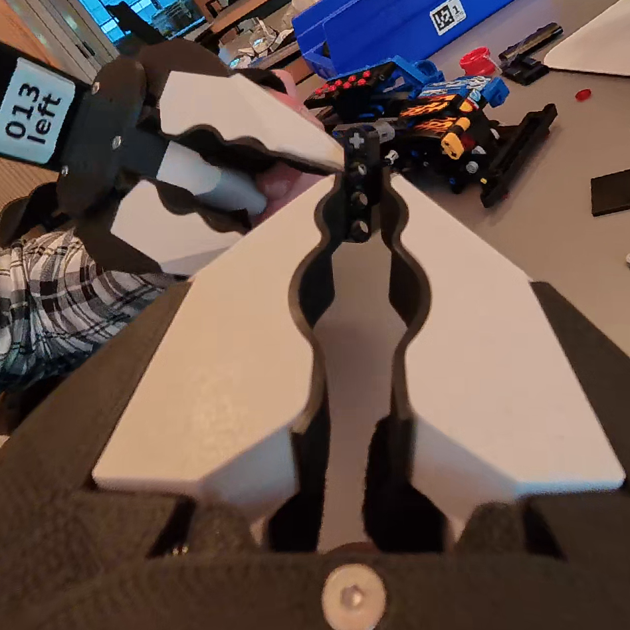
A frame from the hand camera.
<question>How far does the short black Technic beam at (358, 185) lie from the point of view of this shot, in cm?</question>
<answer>Estimated at 13.5 centimetres.</answer>
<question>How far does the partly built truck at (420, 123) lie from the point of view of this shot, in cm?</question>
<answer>Estimated at 33.5 centimetres.</answer>
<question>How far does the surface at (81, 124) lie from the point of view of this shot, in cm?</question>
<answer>Estimated at 23.9 centimetres.</answer>
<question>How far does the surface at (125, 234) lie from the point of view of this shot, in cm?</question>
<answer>Estimated at 20.9 centimetres.</answer>
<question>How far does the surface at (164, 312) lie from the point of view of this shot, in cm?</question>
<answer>Estimated at 9.0 centimetres.</answer>
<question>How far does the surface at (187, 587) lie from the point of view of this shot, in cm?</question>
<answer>Estimated at 5.6 centimetres.</answer>
